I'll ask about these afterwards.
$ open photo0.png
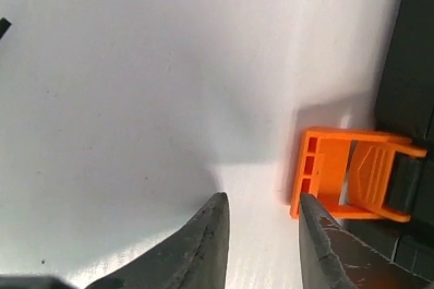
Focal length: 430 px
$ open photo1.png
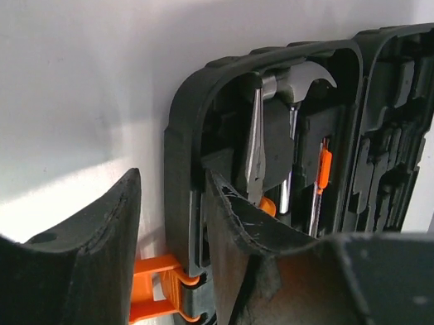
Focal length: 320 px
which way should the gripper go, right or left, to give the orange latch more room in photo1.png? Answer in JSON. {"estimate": "right"}
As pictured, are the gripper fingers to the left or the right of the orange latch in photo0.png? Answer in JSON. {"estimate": "left"}
